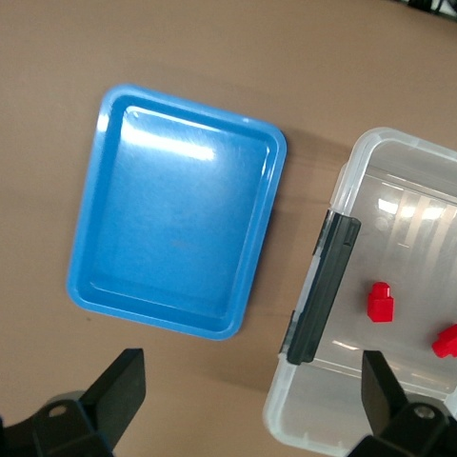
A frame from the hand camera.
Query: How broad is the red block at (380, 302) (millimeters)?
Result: 41 millimeters
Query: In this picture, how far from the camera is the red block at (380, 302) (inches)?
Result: 21.8 inches
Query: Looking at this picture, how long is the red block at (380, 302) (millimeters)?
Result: 60 millimeters
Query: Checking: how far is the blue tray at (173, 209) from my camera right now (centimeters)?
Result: 55.6 centimeters
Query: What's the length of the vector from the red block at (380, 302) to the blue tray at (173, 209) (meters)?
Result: 0.341 meters
